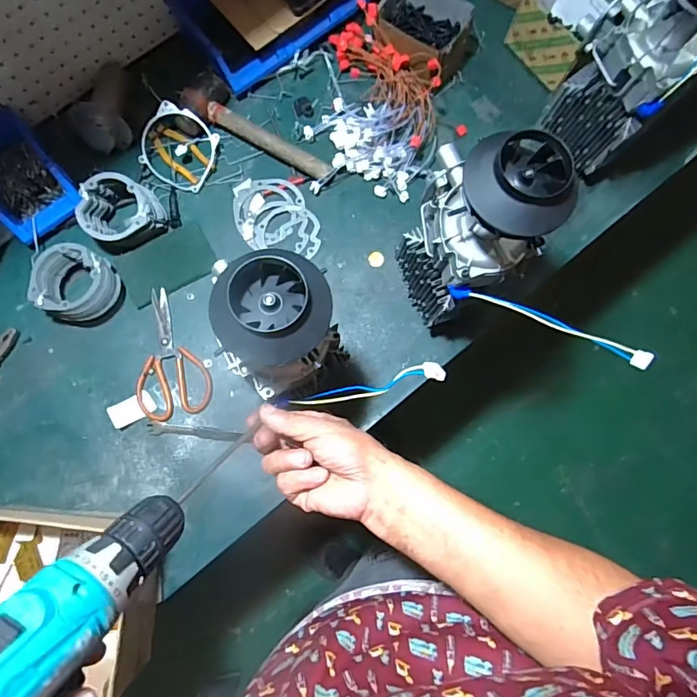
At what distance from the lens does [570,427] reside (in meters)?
1.411

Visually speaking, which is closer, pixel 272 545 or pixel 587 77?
pixel 587 77

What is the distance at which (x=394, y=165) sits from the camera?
0.756 meters

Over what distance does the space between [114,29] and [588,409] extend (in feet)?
4.744

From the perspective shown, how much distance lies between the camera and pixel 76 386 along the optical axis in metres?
0.703

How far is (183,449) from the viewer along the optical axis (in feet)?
2.265

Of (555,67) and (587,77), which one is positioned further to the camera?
(555,67)

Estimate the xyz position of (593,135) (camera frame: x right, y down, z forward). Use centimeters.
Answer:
(34.8, -30.4, 67.5)

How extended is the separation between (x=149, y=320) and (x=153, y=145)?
0.980 ft

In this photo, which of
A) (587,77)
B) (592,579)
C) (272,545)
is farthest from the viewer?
(272,545)

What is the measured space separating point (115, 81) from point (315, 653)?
85.6cm

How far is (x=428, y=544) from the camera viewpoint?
38.9 centimetres

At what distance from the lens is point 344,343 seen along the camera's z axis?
0.730 metres

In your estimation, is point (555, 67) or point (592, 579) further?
point (555, 67)

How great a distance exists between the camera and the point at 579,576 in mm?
352

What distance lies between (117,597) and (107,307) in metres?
0.529

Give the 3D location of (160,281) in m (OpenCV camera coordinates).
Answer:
(-0.299, -0.107, 0.728)

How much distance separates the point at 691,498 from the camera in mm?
1447

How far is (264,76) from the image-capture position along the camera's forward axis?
0.779 meters

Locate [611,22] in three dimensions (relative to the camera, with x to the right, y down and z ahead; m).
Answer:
(0.326, -0.407, 0.587)

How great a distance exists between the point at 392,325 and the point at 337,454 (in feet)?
1.155

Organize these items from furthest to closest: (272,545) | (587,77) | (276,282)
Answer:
(272,545)
(587,77)
(276,282)

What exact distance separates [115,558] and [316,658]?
0.161 m
